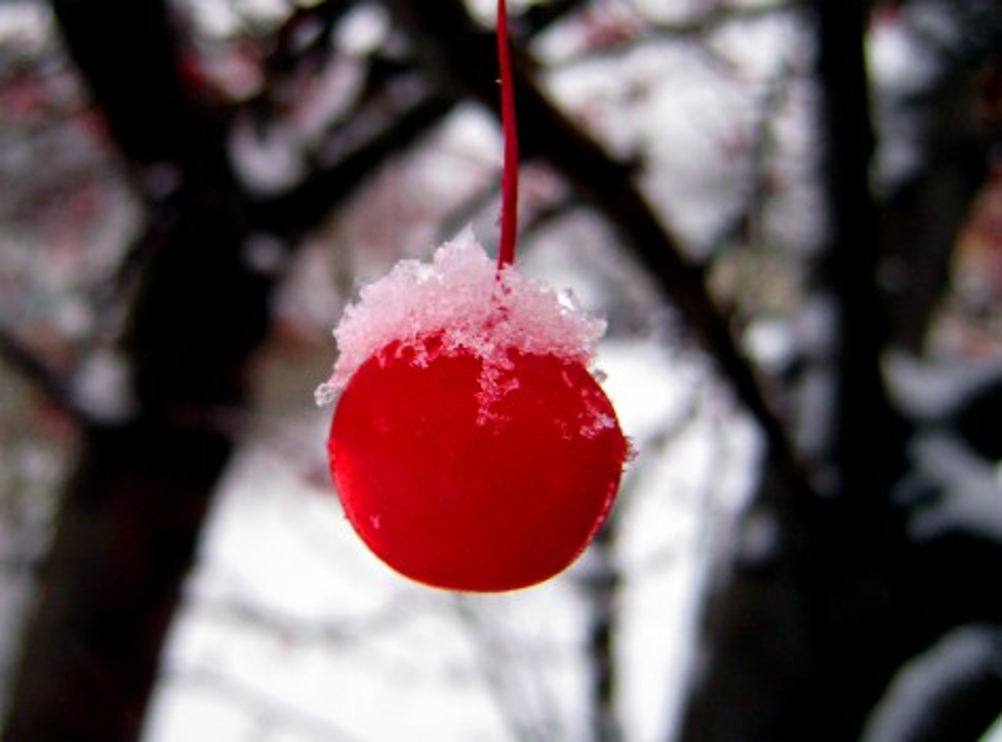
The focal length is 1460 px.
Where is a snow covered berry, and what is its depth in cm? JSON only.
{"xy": [469, 424], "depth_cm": 4.7}
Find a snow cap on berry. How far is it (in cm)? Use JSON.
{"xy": [460, 315], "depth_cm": 5.0}
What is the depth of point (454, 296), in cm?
5.0
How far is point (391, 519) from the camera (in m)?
0.048
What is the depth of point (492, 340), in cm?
4.9
